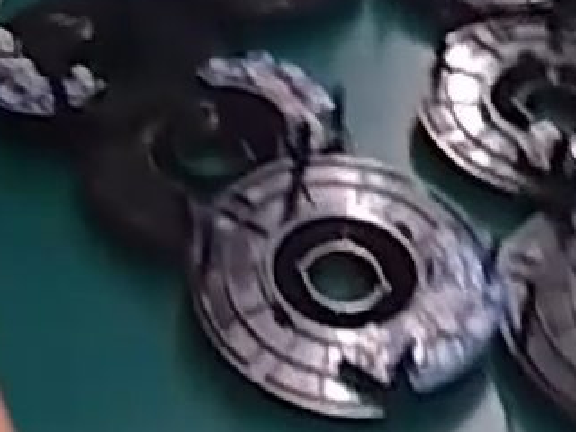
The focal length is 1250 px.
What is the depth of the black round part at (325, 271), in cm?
42.7
